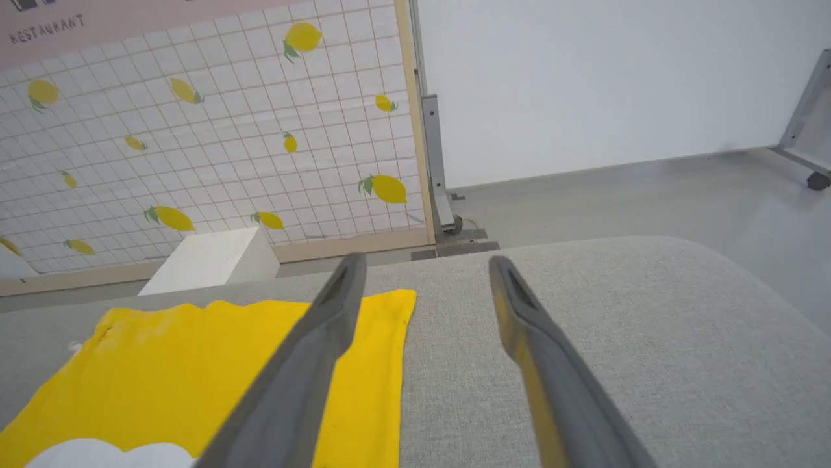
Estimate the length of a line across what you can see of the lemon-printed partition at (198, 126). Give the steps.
True span ≈ 49.5 cm
Endpoints: (184, 26), (213, 230)
Span in the image = √((213 - 184)² + (230 - 26)²) = 206 px
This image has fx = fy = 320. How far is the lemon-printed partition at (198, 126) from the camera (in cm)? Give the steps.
Depth = focal length × true span / span in the image = 320 × 49.5 / 206 = 76.9 cm
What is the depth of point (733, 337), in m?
0.244
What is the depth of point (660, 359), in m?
0.234
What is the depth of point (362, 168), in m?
0.794
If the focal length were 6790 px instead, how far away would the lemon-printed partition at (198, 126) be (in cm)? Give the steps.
Depth = focal length × true span / span in the image = 6790 × 49.5 / 206 = 1631.6 cm
